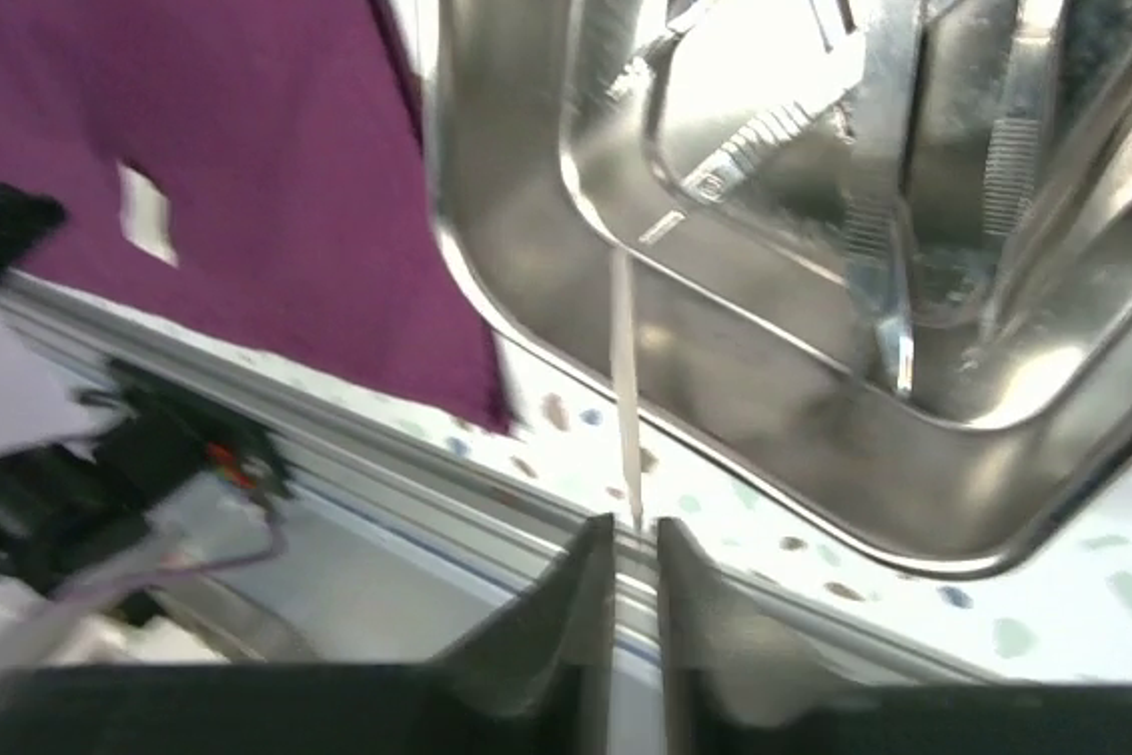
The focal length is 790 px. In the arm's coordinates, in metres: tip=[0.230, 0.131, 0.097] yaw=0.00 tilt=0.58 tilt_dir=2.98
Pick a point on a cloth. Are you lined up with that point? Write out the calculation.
Cloth: at (221, 69)
Spot straight below the gripper: (823, 300)
Gap right in the picture ≈ -0.233 m
Gap up in the picture ≈ 0.015 m
Picture right, in the arm's axes = (cos(yaw), sin(yaw)) = (cos(0.00), sin(0.00)) = (1.000, 0.000)
Picture up, in the arm's axes = (-sin(yaw), cos(yaw)) = (0.000, 1.000)
Move = gap right * picture right + gap up * picture up = -0.233 * (1.000, 0.000) + 0.015 * (0.000, 1.000) = (-0.233, 0.015) m
Goal = tip + move = (0.230, 0.131) + (-0.233, 0.015) = (-0.003, 0.146) m
Distance to move = sqrt((-0.233)^2 + 0.015^2) = 0.233 m
Lined up (within 0.02 m)? 0.233 >= 0.02, so no
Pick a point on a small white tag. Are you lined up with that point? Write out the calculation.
Small white tag: at (147, 209)
Spot straight below the gripper: (823, 300)
Gap right in the picture ≈ -0.349 m
Gap up in the picture ≈ -0.075 m (measured parallel to the ground, though from here the point appears above the landing spot)
Picture right, in the arm's axes = (cos(yaw), sin(yaw)) = (cos(0.00), sin(0.00)) = (1.000, 0.000)
Picture up, in the arm's axes = (-sin(yaw), cos(yaw)) = (0.000, 1.000)
Move = gap right * picture right + gap up * picture up = -0.349 * (1.000, 0.000) + (-0.075) * (0.000, 1.000) = (-0.349, -0.075) m
Goal = tip + move = (0.230, 0.131) + (-0.349, -0.075) = (-0.119, 0.056) m
Distance to move = sqrt((-0.349)^2 + (-0.075)^2) = 0.357 m
Lined up (within 0.02 m)? 0.357 >= 0.02, so no
